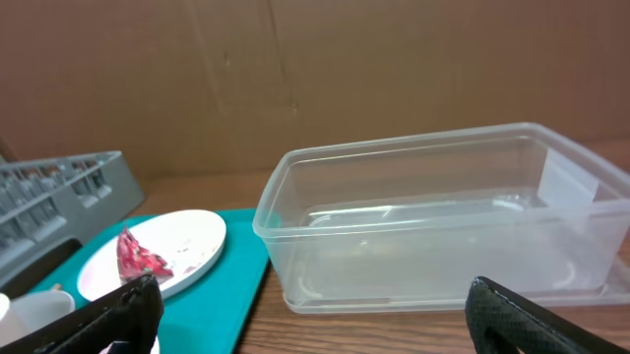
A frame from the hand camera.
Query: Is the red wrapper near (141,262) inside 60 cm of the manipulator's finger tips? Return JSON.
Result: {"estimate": true}
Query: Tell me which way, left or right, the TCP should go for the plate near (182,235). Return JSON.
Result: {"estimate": "left"}
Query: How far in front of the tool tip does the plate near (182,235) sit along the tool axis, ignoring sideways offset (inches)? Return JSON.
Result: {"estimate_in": 12.6}
